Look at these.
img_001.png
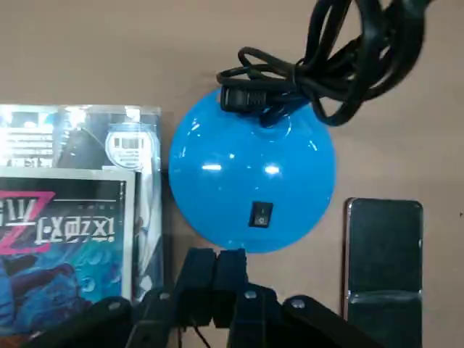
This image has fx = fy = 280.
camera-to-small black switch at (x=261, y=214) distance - 199 mm.
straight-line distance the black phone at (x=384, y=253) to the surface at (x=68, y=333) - 247 mm.
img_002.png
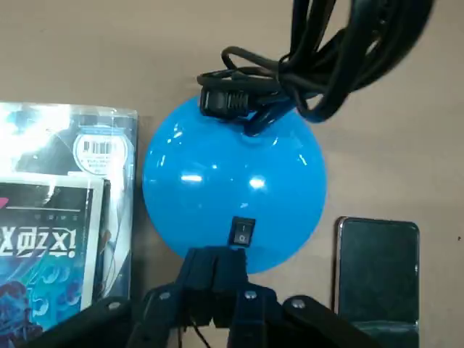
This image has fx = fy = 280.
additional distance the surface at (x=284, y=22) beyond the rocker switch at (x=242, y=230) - 57 mm.
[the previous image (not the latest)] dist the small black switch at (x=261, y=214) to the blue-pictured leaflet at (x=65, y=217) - 136 mm.
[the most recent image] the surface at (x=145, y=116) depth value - 208 mm.
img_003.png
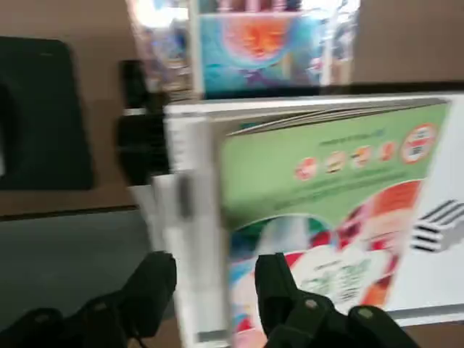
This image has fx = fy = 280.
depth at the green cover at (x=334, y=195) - 193 mm.
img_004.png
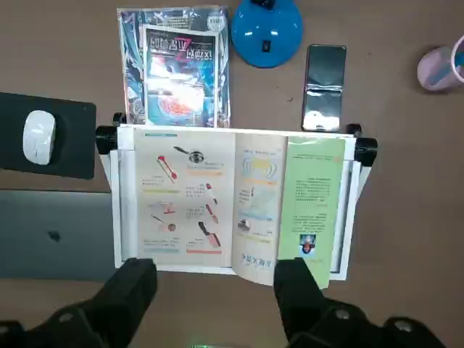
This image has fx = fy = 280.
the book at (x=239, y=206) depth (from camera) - 464 mm.
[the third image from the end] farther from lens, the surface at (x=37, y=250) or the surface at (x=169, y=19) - The surface at (x=169, y=19).
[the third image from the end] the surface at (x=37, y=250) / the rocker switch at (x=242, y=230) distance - 128 mm.
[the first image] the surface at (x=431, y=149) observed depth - 264 mm.
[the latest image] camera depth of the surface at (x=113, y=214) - 485 mm.
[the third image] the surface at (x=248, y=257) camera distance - 191 mm.
